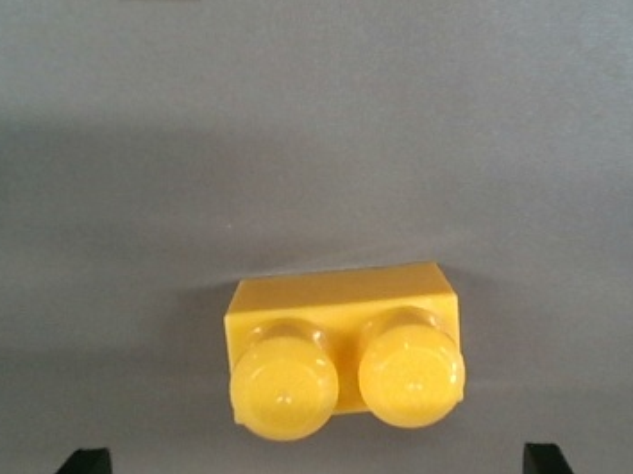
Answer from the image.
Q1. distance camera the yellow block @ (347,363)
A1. ~0.184 m

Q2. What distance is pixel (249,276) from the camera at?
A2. ~0.218 m

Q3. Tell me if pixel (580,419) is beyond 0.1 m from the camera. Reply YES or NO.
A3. YES

